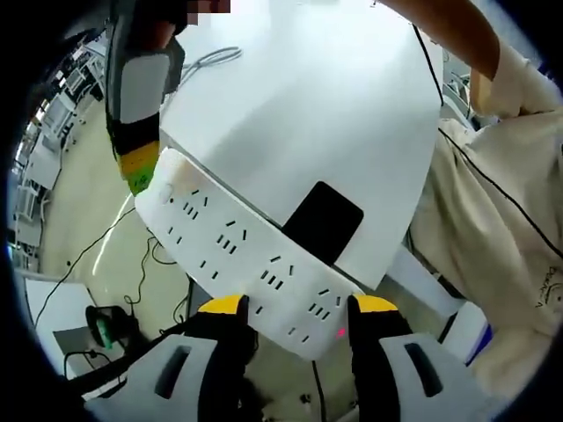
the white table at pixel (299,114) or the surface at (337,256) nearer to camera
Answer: The surface at (337,256).
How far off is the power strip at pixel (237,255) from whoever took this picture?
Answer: 0.126 m.
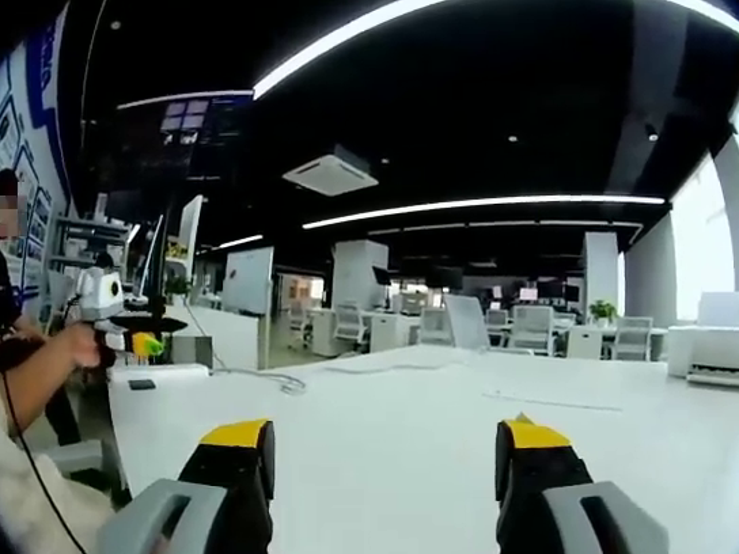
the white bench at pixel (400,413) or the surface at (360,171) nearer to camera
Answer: The white bench at pixel (400,413).
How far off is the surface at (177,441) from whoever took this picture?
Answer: 0.230 m.
